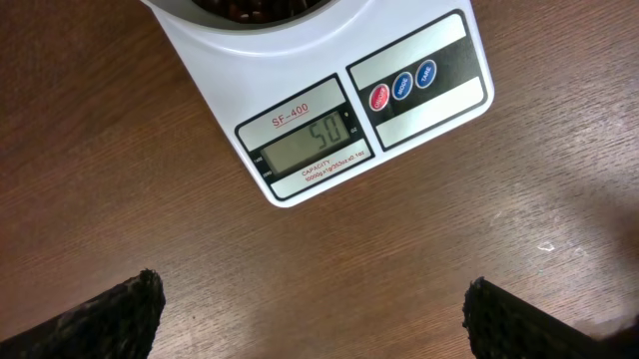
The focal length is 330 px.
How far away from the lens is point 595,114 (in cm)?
20.6

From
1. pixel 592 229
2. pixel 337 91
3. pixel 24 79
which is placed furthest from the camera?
pixel 592 229

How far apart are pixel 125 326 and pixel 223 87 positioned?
0.444ft

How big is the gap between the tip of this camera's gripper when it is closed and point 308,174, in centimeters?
11.4

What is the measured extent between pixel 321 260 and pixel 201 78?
146 mm

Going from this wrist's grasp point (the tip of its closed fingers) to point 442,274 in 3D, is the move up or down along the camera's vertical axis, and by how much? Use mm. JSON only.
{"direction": "down", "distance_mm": 36}

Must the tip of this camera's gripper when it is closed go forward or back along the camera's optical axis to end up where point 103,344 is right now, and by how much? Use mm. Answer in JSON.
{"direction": "back", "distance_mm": 20}

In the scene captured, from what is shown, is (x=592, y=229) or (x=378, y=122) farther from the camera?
(x=592, y=229)

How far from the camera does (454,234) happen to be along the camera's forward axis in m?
0.231

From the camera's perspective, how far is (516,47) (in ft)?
0.644

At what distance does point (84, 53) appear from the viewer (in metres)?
0.201

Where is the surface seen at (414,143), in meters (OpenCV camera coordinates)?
(0.058, -0.023, 0.199)

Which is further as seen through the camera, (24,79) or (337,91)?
(24,79)

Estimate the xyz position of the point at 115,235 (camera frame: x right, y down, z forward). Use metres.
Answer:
(-0.150, 0.040, 0.236)

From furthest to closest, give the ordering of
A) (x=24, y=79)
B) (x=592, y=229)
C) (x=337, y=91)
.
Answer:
(x=592, y=229) → (x=24, y=79) → (x=337, y=91)

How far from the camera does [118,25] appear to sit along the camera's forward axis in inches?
7.75

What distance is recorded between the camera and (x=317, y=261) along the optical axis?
239 mm

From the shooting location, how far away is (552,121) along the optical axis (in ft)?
0.683

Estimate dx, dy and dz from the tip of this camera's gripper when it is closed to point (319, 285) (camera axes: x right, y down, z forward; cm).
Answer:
(0.1, 4.5, 14.9)

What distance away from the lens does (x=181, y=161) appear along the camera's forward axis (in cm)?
21.9

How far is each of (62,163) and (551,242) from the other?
1.147 ft

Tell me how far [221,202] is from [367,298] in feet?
0.429

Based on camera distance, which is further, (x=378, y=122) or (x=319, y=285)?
(x=319, y=285)

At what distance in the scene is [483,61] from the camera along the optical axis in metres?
0.182

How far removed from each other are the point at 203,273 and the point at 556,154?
0.262m

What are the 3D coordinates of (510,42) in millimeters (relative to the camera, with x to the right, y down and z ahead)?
(116, -84, 196)

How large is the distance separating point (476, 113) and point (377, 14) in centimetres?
8.2
